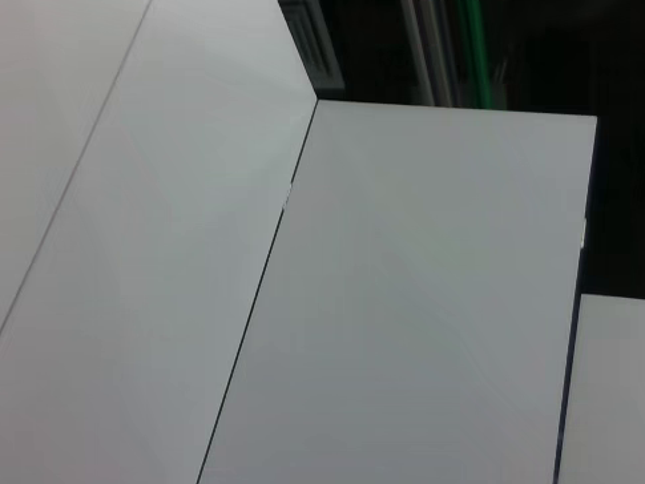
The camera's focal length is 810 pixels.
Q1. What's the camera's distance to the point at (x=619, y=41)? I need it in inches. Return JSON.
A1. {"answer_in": 141.5}

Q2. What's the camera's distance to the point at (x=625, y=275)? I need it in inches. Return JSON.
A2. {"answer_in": 188.6}

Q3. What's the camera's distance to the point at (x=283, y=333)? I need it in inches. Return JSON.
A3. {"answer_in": 40.3}

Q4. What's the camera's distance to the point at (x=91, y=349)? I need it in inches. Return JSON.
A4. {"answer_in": 28.8}

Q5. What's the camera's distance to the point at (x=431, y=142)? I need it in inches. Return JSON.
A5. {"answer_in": 46.2}

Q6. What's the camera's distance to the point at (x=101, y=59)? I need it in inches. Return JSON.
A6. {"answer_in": 28.6}

